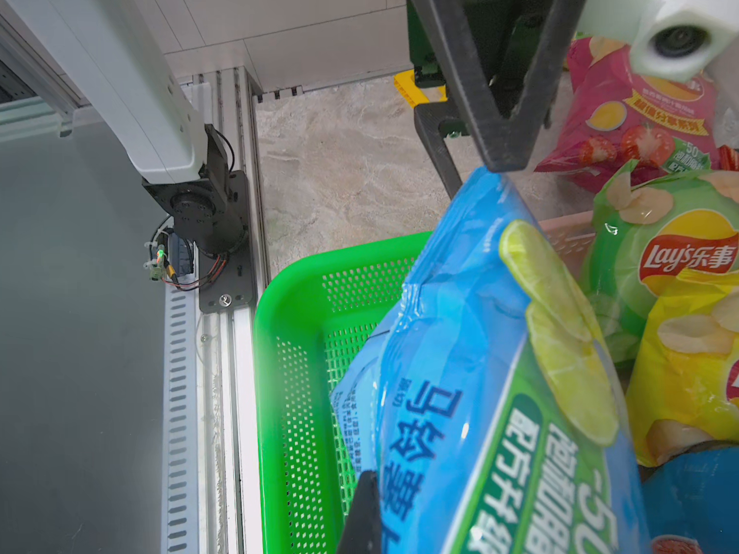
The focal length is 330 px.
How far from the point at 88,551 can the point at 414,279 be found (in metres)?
0.47

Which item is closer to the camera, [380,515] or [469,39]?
[380,515]

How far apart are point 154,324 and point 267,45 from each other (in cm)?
46.2

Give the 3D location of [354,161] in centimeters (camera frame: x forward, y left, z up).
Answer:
(51.8, 2.3, 16.5)

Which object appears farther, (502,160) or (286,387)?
(286,387)

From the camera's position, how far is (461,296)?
88 millimetres

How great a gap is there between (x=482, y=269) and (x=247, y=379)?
37.5 centimetres

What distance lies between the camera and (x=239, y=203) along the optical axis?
487 millimetres

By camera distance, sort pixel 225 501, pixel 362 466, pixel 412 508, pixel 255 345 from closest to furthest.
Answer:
1. pixel 412 508
2. pixel 362 466
3. pixel 255 345
4. pixel 225 501

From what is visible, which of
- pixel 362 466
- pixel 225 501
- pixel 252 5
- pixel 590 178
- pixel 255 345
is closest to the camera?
pixel 362 466

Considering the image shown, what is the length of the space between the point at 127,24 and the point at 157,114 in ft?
0.19

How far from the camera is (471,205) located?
10.5cm

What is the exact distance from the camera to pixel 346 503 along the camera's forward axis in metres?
0.33

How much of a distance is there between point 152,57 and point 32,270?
0.40 metres

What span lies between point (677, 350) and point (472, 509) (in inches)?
12.13

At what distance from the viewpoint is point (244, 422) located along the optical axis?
0.38 metres

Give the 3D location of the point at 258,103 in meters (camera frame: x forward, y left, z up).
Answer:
(0.583, 0.188, 0.273)

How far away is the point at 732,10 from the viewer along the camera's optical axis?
0.09m

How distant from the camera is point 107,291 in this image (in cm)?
46.2

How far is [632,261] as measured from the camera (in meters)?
0.28

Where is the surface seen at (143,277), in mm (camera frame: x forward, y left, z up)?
(465, 310, -2)

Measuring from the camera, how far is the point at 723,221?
270mm
